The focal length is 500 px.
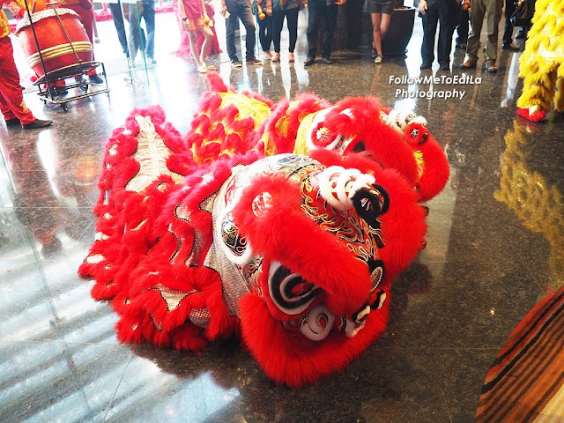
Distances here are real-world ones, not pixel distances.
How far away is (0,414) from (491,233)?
2.13m

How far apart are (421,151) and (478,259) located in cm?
55

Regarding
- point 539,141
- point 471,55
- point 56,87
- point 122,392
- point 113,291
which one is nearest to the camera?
point 122,392

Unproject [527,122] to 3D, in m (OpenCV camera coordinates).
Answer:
(1.86, -0.67, 3.78)

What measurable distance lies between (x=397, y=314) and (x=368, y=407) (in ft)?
1.55

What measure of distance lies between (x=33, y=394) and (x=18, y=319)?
1.43 ft

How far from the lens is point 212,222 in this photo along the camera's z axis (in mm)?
1693

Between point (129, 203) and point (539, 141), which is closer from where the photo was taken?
point (129, 203)

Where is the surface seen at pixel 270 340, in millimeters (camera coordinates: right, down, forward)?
(-34, 372, 1433)

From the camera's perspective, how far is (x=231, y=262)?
1.58 meters

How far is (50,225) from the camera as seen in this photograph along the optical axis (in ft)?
8.46

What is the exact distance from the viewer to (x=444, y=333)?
1.80m

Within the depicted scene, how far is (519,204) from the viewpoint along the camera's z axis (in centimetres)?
266

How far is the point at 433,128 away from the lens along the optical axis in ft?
12.2

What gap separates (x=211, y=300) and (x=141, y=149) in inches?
37.0

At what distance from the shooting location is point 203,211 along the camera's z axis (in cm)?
170

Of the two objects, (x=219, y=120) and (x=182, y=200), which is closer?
(x=182, y=200)

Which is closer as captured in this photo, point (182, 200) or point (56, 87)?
point (182, 200)

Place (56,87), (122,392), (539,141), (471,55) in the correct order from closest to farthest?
(122,392) < (539,141) < (56,87) < (471,55)

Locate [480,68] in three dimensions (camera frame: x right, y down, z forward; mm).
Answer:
(2115, -1524, 5297)

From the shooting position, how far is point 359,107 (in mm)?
1967

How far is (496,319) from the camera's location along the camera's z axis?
1.85 meters

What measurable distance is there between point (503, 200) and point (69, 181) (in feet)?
8.36
